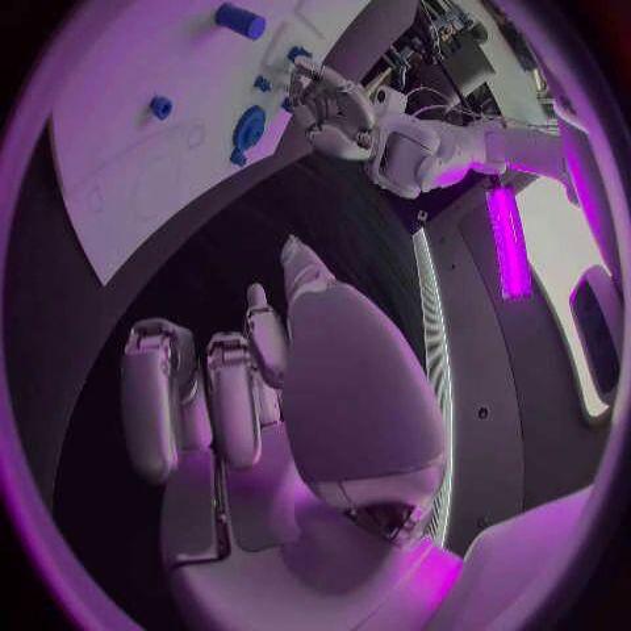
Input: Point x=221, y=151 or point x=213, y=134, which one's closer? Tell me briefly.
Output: The nearer one is point x=213, y=134.
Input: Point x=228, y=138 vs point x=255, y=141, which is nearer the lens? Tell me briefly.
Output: It's point x=228, y=138.
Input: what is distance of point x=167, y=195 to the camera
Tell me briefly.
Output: That's 14.8 centimeters.
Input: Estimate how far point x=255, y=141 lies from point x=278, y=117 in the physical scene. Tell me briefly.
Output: roughly 8.2 centimeters
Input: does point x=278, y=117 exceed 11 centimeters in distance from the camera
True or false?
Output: True
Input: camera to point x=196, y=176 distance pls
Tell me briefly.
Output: Its depth is about 17.8 centimeters.
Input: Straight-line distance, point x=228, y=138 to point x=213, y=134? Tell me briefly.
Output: Just about 3.4 centimeters.
